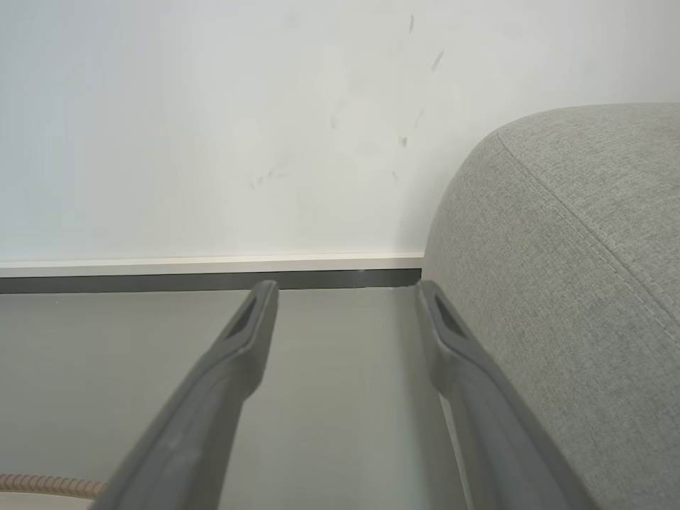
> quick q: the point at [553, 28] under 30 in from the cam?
yep
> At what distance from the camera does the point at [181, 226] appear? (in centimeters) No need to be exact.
55 cm
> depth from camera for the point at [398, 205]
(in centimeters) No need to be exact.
51 cm
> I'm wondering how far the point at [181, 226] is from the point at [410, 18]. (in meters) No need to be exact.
0.42 m
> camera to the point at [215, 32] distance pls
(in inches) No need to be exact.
16 in
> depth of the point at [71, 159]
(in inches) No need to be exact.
19 in
